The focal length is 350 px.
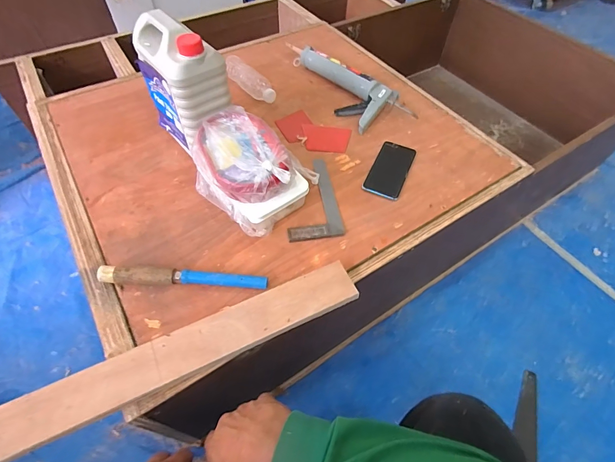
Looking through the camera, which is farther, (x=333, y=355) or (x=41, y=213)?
(x=41, y=213)

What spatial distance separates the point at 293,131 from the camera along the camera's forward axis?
778 millimetres

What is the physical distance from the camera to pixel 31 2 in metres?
1.25

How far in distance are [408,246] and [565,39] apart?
110.3 cm

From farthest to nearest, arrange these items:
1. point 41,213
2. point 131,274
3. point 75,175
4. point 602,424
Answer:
1. point 41,213
2. point 602,424
3. point 75,175
4. point 131,274

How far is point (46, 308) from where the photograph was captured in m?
0.90

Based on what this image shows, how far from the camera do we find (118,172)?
0.70 m

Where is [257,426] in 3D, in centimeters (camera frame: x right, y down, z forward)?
(-4.9, 19.1, 34.5)

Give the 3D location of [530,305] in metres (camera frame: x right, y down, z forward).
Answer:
(0.591, 0.197, 0.915)

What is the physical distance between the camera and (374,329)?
0.87 meters

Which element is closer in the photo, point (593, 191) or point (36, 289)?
point (36, 289)

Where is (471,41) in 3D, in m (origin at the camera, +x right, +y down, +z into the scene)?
(0.664, -0.767, 1.390)

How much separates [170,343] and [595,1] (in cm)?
276.1

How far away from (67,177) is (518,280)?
111.0 centimetres

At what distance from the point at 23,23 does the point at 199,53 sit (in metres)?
1.19

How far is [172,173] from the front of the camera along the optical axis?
0.71 m

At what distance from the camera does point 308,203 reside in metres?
0.67

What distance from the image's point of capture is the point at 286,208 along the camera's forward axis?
0.64m

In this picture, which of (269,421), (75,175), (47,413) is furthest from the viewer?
(75,175)

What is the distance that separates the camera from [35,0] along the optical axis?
1.25 metres

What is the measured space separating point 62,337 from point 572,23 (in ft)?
8.31

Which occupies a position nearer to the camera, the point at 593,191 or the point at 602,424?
the point at 602,424

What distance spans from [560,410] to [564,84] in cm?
106.8
